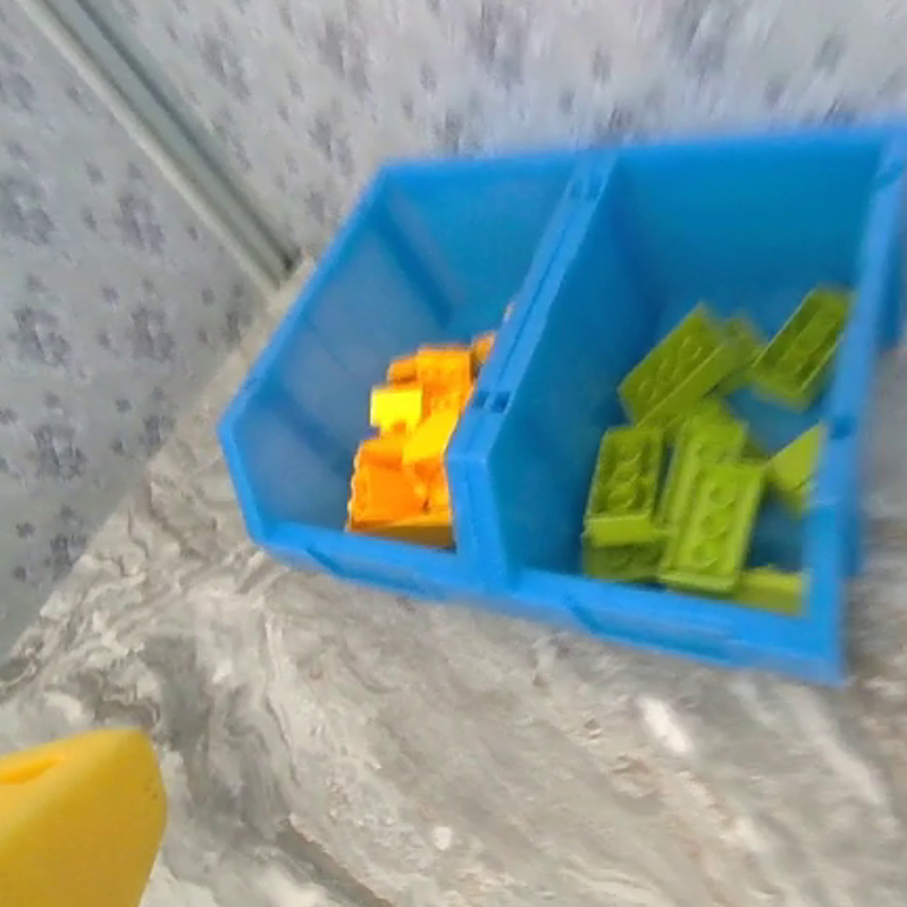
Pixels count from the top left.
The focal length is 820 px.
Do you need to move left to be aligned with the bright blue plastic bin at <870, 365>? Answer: No.
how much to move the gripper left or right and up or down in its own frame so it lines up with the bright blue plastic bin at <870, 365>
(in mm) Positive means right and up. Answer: (125, -31)
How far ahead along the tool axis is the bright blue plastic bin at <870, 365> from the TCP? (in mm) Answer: 222
